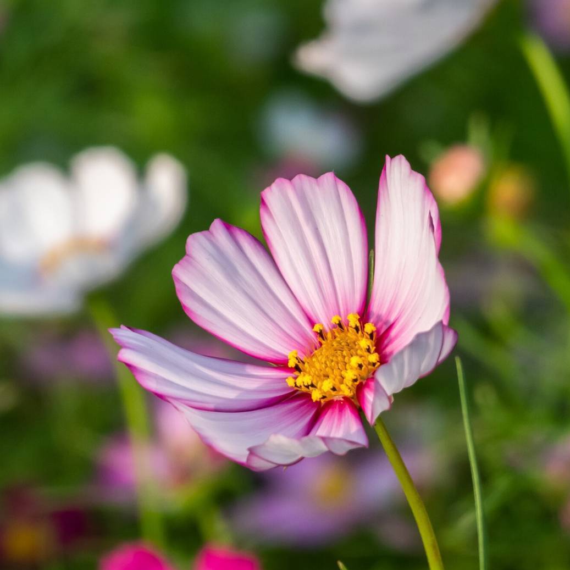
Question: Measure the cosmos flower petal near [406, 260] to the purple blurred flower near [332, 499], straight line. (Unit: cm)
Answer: 20.9

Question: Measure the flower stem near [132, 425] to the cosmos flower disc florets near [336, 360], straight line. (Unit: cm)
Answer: 13.2

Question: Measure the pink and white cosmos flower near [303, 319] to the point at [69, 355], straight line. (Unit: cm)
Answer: 28.6

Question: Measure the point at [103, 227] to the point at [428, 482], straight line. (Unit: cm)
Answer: 12.5

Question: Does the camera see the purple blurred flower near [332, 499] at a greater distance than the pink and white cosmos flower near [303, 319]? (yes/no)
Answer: yes

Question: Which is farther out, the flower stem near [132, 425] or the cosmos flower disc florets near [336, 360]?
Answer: flower stem

